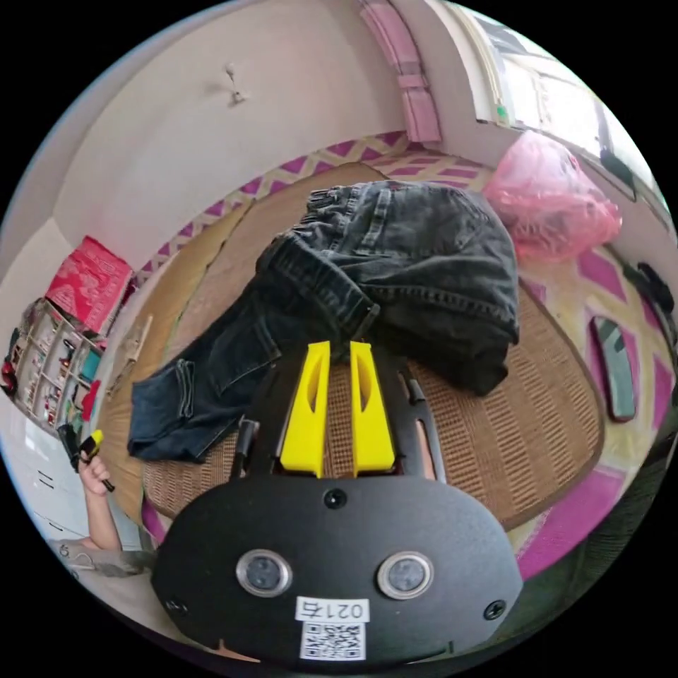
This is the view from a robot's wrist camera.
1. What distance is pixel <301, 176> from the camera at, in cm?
Depth: 112.1 centimeters.
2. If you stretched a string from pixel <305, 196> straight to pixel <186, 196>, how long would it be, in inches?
I get 47.9 inches.
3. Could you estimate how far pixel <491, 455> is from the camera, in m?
Estimated at 0.175 meters.
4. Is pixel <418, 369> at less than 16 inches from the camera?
yes
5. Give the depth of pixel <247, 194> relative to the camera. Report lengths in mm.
I'd say 1187 millimeters.
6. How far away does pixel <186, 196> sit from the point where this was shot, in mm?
Looks like 1066 millimeters.
